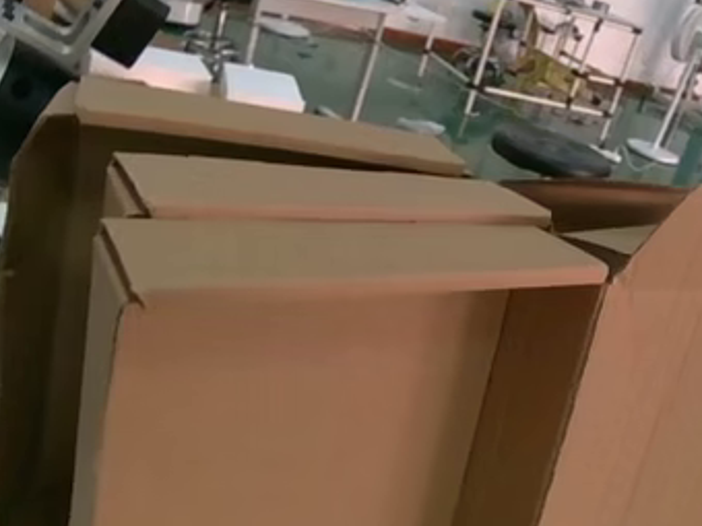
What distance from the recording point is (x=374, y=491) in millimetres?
365

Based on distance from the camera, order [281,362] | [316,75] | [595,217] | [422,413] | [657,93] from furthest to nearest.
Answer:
[657,93] → [316,75] → [595,217] → [422,413] → [281,362]

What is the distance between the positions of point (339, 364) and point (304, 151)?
10.0 cm

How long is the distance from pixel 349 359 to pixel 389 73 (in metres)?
4.644

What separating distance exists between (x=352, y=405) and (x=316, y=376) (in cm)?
2.5

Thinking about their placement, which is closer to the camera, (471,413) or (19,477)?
(471,413)

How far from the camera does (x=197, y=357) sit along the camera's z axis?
292mm

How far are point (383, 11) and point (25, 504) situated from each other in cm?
282.6

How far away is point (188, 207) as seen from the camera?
0.276m

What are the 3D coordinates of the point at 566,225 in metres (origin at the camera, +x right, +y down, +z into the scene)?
(0.118, -0.020, 0.434)

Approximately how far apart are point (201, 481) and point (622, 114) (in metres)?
5.631

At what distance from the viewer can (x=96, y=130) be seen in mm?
391

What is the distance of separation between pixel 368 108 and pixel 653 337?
12.569 ft

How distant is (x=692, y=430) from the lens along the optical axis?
35.4 cm

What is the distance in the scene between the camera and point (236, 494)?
0.327 metres

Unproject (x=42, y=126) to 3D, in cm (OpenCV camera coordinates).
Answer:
(-12.9, -5.8, 35.8)

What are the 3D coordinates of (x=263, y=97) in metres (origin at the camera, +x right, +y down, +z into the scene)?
(-0.220, -0.422, 2.091)

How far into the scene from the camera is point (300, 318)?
30.8 cm

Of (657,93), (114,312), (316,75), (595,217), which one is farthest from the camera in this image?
(657,93)

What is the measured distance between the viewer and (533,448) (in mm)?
343

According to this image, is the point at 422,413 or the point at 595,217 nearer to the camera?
the point at 422,413

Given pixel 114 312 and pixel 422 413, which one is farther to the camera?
pixel 422 413

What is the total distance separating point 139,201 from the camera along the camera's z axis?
277 millimetres
